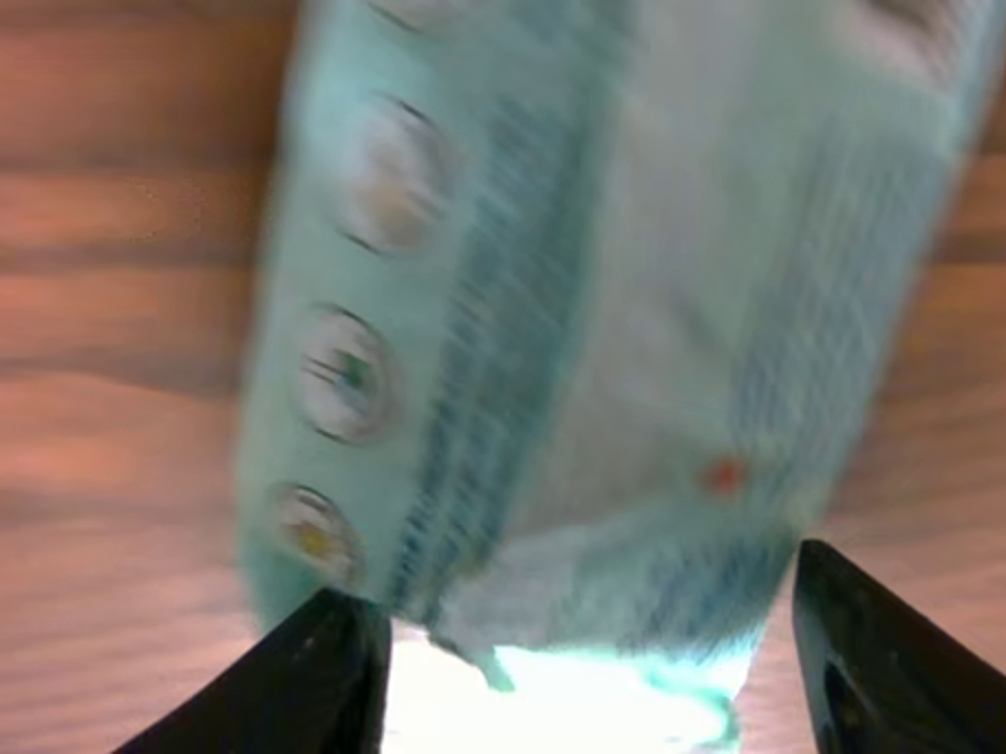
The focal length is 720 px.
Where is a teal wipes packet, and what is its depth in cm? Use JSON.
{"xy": [627, 151], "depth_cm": 8.4}
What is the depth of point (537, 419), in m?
0.09
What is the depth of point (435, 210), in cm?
8.4
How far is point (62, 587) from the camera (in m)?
0.10
